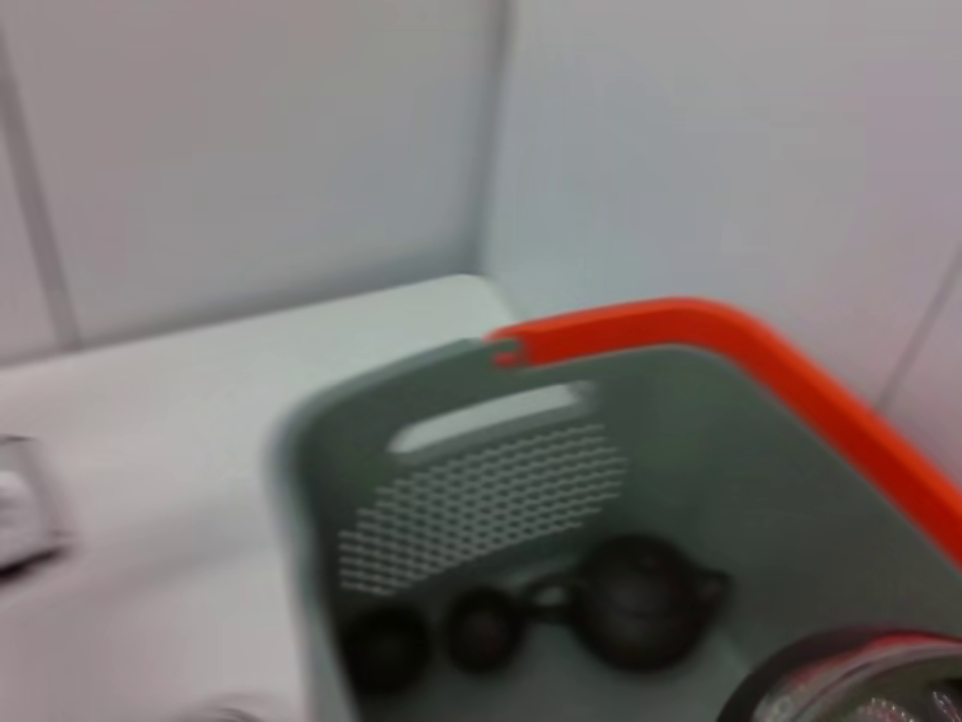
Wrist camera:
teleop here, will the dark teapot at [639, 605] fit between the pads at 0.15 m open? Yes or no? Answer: Yes
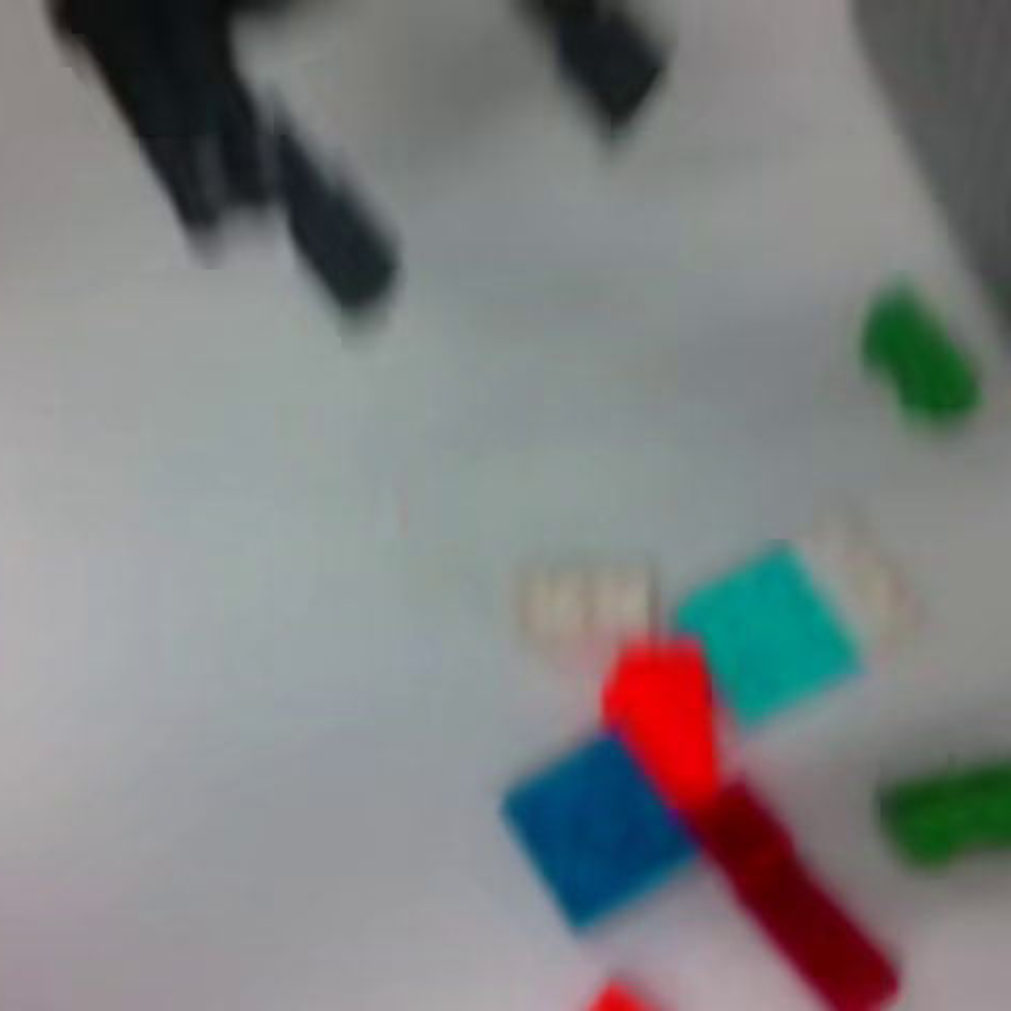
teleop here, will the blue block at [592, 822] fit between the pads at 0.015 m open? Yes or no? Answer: No
